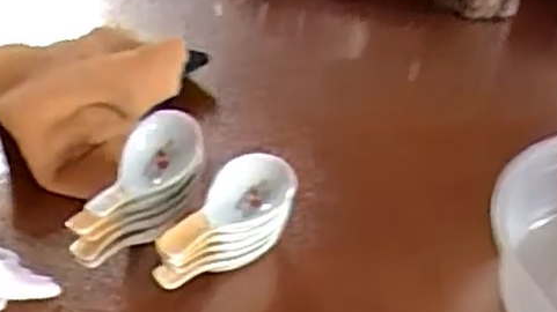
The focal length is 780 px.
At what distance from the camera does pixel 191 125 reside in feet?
1.735

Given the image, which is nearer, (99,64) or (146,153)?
(146,153)

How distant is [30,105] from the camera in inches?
21.90

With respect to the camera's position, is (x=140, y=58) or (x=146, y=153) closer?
(x=146, y=153)

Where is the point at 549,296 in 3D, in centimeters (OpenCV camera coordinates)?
(16.9, 8.9, 49.8)

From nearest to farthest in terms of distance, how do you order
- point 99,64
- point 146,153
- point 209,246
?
point 209,246 < point 146,153 < point 99,64

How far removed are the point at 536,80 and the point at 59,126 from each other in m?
0.669

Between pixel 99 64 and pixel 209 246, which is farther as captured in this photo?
pixel 99 64

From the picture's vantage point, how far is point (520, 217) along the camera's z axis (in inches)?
21.89

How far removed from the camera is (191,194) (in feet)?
1.676

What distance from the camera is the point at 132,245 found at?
488mm

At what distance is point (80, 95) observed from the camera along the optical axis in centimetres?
55.9

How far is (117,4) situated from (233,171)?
39.5 cm

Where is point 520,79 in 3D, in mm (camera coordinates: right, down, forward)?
(296, -93, 1000)

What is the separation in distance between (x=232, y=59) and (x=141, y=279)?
0.263 m

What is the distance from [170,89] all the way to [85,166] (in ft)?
0.393

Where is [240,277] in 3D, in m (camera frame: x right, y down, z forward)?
(-0.026, 0.080, 0.510)

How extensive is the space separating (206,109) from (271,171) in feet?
0.565

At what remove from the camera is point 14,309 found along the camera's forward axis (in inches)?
17.74

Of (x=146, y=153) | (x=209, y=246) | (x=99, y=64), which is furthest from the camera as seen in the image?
(x=99, y=64)

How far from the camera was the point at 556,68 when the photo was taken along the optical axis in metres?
0.990

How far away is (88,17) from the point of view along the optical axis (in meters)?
1.013

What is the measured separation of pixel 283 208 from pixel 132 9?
0.426 m
